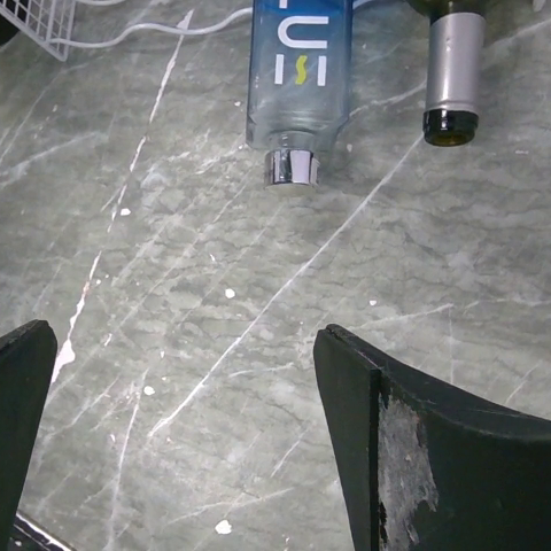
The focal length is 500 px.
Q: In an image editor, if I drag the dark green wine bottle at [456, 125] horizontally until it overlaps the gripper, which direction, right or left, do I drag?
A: Left
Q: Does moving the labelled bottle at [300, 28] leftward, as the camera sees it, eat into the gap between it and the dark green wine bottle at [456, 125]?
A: No
